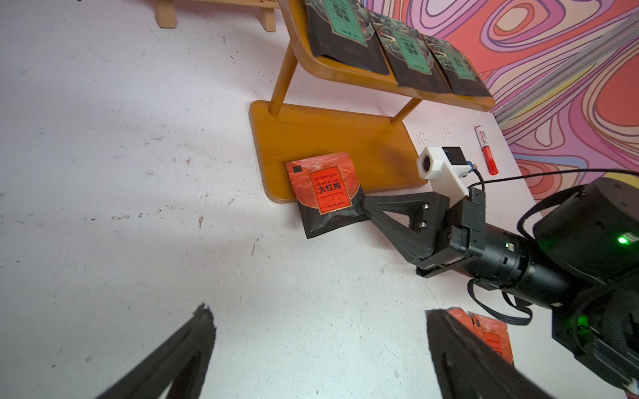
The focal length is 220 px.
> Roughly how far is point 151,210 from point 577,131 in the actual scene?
The distance is about 955 mm.
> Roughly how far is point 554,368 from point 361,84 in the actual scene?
The distance is about 526 mm.
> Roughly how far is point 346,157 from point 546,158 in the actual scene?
The distance is about 741 mm.
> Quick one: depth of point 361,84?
183 mm or so.
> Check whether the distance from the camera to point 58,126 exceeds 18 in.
nope
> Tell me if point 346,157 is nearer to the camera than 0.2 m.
nope
